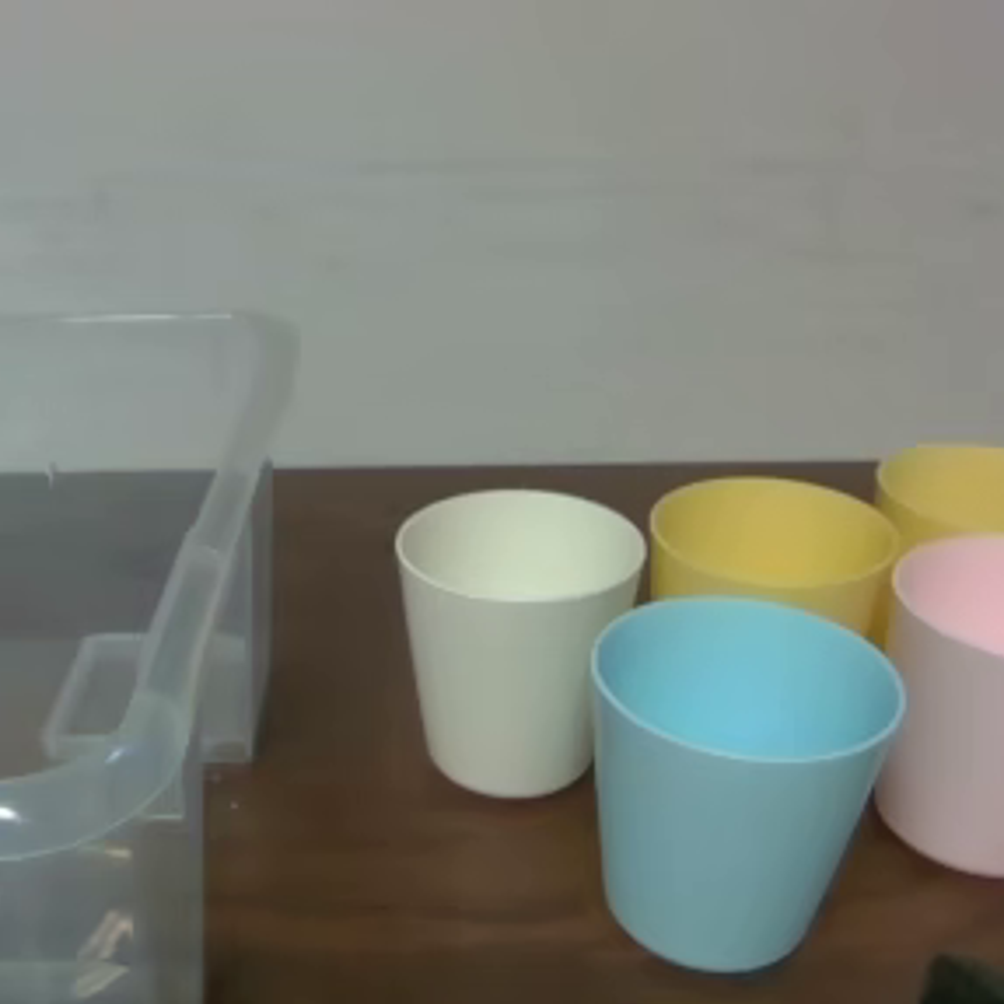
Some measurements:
Grasp planning: width of the cup at (750, 694)? Give it in centimetres. Roughly is fine. Just the number.
Answer: 6
Along the viewing direction, how far away is the cup at (750, 694)? Give it in centimetres. Roughly is fine. Just the number.
Answer: 32
What is the longest dimension of the cup at (750, 694)? Give it in centimetres. Roughly is fine. Just the number.
Answer: 10
